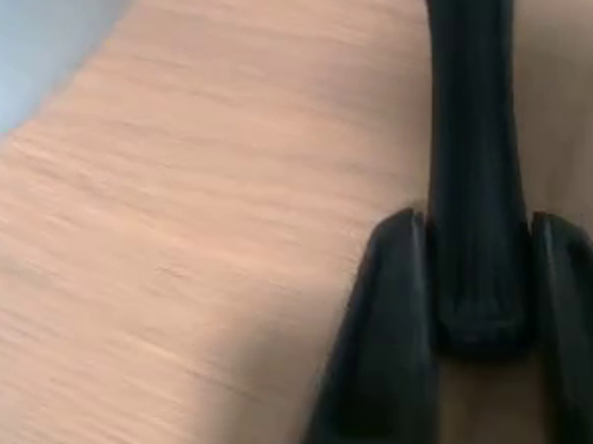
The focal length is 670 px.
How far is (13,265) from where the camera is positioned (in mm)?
165

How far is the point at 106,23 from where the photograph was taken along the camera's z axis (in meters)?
0.178

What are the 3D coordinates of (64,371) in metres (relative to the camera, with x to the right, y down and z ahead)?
(-0.047, 0.032, 0.150)

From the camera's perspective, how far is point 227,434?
0.136 meters

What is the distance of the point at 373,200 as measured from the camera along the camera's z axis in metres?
0.144

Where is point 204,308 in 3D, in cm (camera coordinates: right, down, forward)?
(-1.9, 1.9, 14.9)

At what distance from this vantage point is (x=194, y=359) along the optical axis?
146mm

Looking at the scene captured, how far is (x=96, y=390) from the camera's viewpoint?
0.147m

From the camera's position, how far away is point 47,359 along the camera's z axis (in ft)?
0.499

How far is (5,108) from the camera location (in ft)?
0.556

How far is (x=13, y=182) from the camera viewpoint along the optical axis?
174 mm
